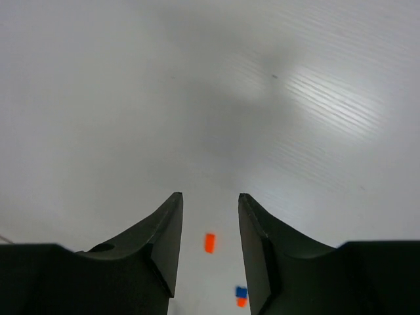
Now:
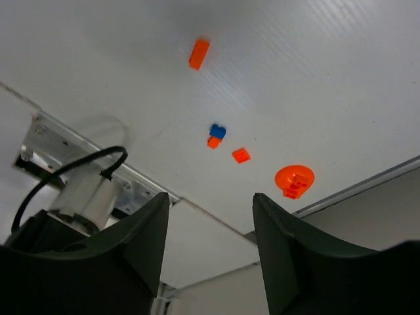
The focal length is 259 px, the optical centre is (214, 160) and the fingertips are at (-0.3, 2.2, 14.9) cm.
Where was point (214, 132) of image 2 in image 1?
[239, 294]
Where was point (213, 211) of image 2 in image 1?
out of view
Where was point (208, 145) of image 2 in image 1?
[238, 304]
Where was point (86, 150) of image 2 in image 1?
out of view
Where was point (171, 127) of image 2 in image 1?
[207, 295]
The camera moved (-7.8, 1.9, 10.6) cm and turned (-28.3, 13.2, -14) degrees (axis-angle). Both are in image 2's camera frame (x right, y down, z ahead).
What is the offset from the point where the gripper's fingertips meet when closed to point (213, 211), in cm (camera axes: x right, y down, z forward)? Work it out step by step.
Same point in image 1: out of view, so can't triangulate
Depth: about 38.6 cm
Right of the camera = (x - centre x) * depth / focal length = (213 - 214) * 38.6 / 259 = -0.1 cm
Down from the camera = (y - centre y) * depth / focal length = (211 - 160) * 38.6 / 259 = 7.6 cm
From the fingertips = (right, down, depth) - fingertips = (-0.1, 7.6, 38.6) - (-0.3, 2.2, 14.9) = (0.2, 5.4, 23.7) cm
Is that point where the fingertips would close? no
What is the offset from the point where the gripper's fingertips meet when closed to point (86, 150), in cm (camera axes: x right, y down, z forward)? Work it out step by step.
Same point in image 1: out of view, so can't triangulate
Depth: about 31.3 cm
Right of the camera = (x - centre x) * depth / focal length = (86 - 214) * 31.3 / 259 = -15.5 cm
Down from the camera = (y - centre y) * depth / focal length = (150 - 160) * 31.3 / 259 = -1.2 cm
From the fingertips = (right, down, depth) - fingertips = (-15.5, -1.2, 31.3) - (-0.3, 2.2, 14.9) = (-15.2, -3.4, 16.4) cm
Is that point where the fingertips would close? no
